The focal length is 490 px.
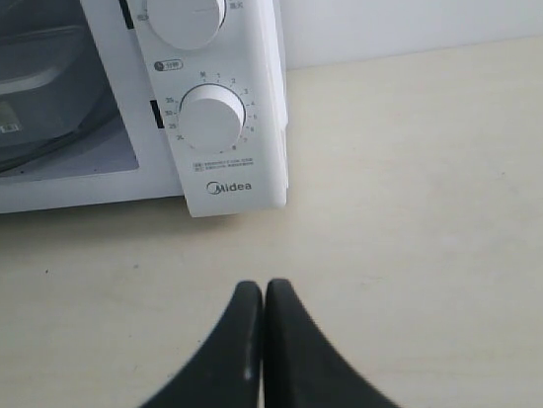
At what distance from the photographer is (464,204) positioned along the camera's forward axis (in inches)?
15.28

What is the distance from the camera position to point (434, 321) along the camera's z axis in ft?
1.009

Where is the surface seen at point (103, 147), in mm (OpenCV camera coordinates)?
(-153, -51, 441)

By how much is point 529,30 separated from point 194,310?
1.814 feet

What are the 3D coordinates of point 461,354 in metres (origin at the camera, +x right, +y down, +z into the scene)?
(0.109, 0.086, 0.287)

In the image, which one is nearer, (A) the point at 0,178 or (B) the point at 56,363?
(B) the point at 56,363

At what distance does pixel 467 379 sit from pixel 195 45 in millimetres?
252

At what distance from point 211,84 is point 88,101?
181 millimetres

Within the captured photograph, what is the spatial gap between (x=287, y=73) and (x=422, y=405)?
18.54 inches

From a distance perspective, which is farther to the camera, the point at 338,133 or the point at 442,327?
the point at 338,133

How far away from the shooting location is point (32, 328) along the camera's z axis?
1.151 feet

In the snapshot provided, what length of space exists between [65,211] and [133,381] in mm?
215

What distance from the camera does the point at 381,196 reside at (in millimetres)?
412

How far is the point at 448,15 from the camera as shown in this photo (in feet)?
1.982

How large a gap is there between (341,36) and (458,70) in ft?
0.495

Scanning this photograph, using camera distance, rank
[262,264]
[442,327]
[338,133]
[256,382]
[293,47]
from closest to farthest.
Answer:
[256,382] < [442,327] < [262,264] < [338,133] < [293,47]

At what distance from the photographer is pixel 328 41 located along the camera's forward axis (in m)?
0.626

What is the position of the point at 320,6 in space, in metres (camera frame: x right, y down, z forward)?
(0.061, -0.245, 0.598)

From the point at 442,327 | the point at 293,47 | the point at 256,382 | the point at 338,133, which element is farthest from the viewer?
the point at 293,47

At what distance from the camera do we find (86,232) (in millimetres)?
429

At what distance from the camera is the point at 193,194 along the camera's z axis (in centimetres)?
37.9

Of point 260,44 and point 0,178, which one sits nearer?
point 260,44

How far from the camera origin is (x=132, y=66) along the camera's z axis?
326mm
